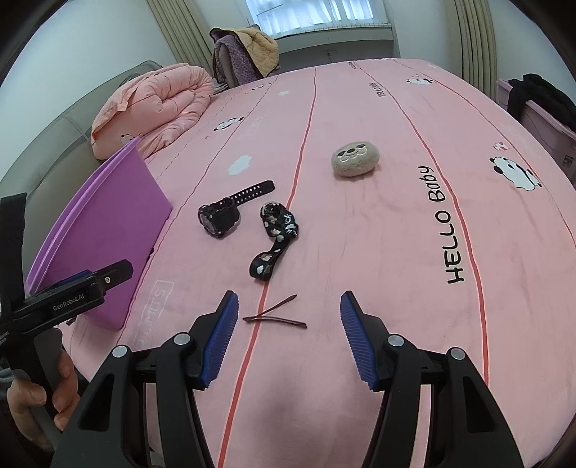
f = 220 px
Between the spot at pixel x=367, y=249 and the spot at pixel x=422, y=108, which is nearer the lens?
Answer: spot at pixel x=367, y=249
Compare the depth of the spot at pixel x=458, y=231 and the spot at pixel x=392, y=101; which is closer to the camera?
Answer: spot at pixel x=458, y=231
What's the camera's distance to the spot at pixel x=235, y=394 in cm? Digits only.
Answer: 18.4
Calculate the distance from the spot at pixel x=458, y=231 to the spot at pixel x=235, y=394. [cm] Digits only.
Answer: 31.3
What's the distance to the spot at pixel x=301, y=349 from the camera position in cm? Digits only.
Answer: 19.8
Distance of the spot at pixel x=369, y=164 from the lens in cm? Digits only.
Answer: 29.5
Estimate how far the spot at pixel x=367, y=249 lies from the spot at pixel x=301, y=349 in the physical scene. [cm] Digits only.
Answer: 13.1
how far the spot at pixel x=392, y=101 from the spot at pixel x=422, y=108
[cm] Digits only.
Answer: 9.7
